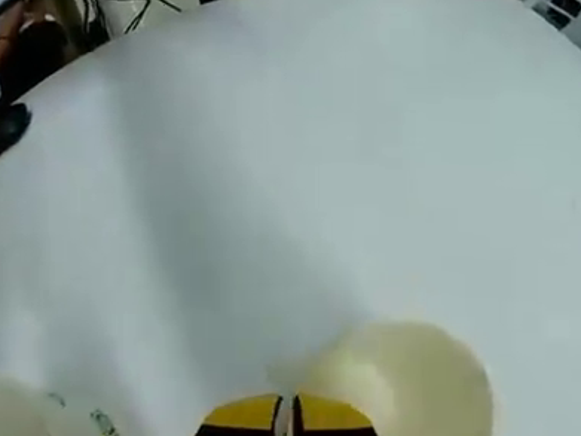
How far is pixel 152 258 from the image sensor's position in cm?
17.4

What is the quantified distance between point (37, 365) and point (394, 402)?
0.219m

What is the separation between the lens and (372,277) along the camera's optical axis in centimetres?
17.1

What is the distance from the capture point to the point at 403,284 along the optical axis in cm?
16.9

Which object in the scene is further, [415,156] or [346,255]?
[415,156]

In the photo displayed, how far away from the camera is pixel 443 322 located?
15.9cm

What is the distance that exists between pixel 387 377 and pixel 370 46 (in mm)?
299

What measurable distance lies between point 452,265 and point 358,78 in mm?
177

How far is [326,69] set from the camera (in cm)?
25.9

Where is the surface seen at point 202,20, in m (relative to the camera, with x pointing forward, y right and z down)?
(0.314, -0.104, -0.243)

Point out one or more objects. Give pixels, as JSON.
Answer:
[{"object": "single paper cup", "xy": [410, 375]}]

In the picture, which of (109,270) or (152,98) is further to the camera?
(152,98)

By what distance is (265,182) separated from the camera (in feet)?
0.654

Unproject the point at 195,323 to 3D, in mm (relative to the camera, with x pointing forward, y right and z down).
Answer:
(157, -52, 57)

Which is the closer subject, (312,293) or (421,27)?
(312,293)

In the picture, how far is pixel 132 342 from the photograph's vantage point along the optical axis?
15.0cm

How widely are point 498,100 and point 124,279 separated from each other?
369 mm

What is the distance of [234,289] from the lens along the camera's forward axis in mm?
167
